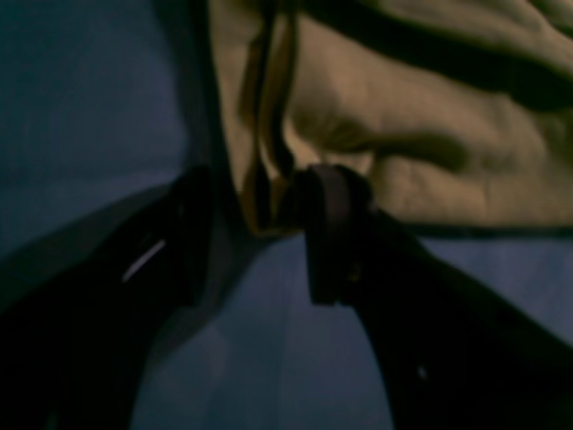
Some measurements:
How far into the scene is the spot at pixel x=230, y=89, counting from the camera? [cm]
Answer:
The scene depth at the spot at pixel x=230, y=89 is 10.6 cm.
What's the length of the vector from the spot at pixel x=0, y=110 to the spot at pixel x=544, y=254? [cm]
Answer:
As the crow flies, the spot at pixel x=0, y=110 to the spot at pixel x=544, y=254 is 23.0 cm.
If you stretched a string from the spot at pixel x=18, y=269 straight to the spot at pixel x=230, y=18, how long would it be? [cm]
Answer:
The vector from the spot at pixel x=18, y=269 to the spot at pixel x=230, y=18 has a length of 10.4 cm.
